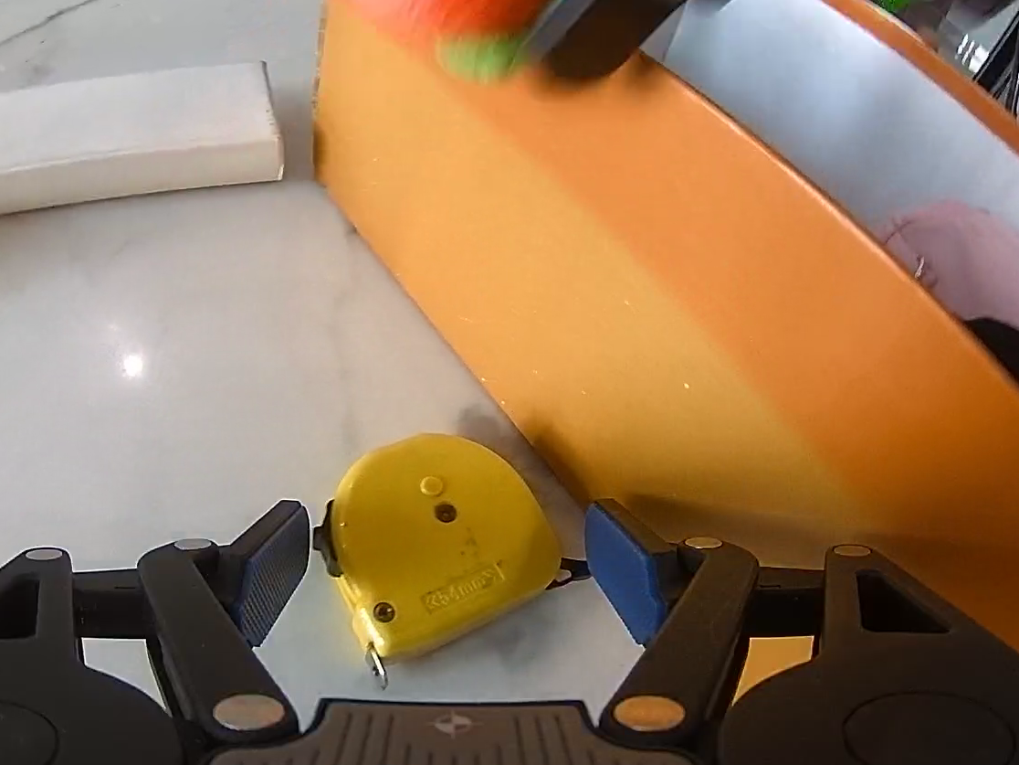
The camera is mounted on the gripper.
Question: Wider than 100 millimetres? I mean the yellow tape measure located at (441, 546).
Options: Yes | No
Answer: No

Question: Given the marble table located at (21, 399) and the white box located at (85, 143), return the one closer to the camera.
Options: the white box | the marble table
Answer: the marble table

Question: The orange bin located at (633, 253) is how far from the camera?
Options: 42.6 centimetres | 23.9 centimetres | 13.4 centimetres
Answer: 13.4 centimetres

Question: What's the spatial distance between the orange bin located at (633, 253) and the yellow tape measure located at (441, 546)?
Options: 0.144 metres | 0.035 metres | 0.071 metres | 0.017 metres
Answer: 0.071 metres

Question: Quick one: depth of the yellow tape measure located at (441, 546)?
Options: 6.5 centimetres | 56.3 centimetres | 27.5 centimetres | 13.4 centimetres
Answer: 13.4 centimetres

